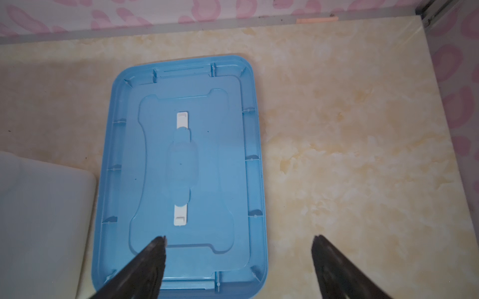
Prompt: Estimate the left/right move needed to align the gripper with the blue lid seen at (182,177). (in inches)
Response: Just about 3.3 inches left.

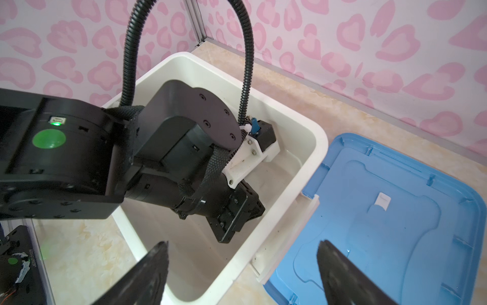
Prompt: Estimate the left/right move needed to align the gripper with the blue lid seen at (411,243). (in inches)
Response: Just about 10.9 inches right.

